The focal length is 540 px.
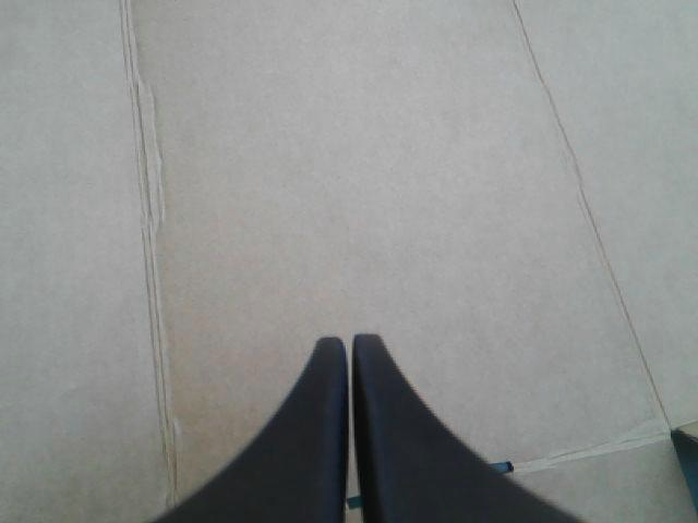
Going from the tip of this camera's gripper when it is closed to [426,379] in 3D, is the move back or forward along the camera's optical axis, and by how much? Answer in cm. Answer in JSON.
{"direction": "forward", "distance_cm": 8.6}

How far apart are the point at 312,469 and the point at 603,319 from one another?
18.6 centimetres

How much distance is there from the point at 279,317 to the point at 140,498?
3.02 inches

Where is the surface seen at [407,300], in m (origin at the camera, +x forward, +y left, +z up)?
(0.215, -0.025, -0.026)

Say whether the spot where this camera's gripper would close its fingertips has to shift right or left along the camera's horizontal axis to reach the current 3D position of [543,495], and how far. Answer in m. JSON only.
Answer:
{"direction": "right", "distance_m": 0.070}

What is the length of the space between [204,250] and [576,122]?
0.573ft

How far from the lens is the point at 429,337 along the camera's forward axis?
0.211 m

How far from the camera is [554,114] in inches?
9.78

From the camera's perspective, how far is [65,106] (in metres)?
0.230

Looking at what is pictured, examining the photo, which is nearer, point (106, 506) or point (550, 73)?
point (106, 506)

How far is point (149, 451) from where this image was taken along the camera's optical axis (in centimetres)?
19.1

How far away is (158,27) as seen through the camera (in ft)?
0.805

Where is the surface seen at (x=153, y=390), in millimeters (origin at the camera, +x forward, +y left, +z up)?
(197, 69, -57)

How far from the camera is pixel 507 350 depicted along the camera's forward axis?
21.2cm

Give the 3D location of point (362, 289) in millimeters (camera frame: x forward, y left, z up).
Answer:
(215, -7, -22)

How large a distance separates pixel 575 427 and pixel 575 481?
1.9 cm

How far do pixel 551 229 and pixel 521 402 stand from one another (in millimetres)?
73

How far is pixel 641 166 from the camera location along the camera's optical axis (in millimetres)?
244

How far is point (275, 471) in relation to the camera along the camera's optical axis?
6.9 centimetres

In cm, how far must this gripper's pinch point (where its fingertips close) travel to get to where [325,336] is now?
8.9

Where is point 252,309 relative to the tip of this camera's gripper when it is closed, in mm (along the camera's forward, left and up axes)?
(89, 37, 2)

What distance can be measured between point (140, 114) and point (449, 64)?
0.141 metres

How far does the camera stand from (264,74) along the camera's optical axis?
24.3cm
